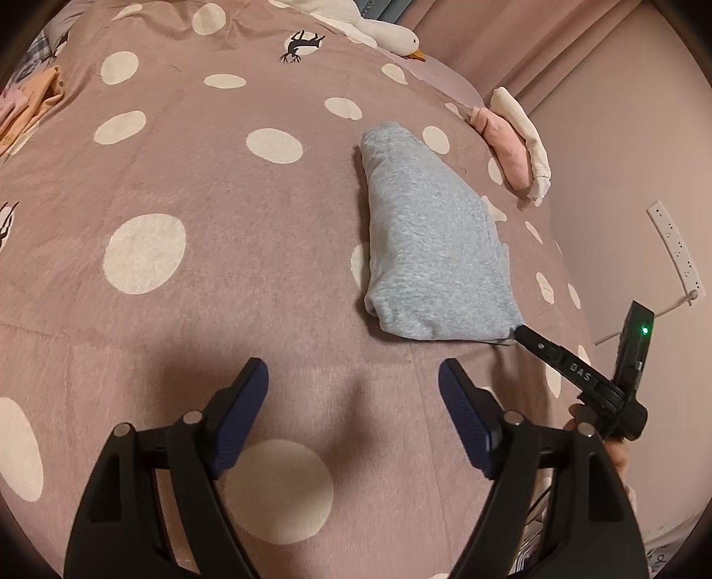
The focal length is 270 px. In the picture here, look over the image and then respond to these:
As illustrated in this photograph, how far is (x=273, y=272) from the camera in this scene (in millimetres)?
192

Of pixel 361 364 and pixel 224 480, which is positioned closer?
pixel 224 480

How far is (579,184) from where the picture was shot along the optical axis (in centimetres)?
89.3

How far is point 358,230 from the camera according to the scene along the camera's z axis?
0.258m

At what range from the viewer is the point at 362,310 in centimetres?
21.4

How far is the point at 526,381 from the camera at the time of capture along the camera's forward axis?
28.5 cm

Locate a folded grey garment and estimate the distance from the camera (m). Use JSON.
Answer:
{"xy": [427, 250], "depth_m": 0.212}

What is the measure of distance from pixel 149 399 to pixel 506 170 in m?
0.744

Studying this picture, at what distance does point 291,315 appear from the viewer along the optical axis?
185mm

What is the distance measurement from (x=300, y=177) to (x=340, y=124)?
17.0 centimetres

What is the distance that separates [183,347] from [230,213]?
0.370 feet

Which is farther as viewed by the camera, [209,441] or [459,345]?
[459,345]

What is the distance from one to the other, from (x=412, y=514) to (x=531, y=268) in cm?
46.2

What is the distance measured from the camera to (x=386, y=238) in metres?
0.206

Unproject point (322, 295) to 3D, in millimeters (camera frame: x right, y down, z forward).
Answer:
(-26, 3, 204)

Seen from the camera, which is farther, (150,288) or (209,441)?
(150,288)

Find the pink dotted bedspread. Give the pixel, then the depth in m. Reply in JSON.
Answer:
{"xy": [187, 169], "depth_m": 0.195}

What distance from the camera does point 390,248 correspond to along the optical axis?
201 millimetres

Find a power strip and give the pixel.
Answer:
[677,250]

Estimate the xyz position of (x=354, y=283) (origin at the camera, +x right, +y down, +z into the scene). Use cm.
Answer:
(-0.3, -0.6, 22.3)
